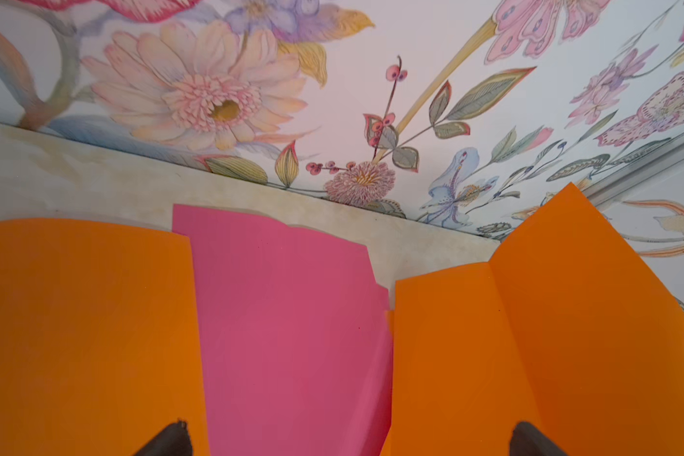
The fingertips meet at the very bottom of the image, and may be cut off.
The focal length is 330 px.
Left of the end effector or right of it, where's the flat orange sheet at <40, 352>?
Left.

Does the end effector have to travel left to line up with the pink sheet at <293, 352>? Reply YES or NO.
YES.

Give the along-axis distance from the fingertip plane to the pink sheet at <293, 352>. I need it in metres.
0.142 metres.

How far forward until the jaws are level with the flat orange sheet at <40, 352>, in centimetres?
7.0 centimetres.

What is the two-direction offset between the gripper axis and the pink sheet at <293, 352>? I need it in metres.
0.047 metres left, 0.096 metres down.

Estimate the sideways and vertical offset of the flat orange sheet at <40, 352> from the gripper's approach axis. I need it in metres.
0.164 metres left, 0.032 metres down.

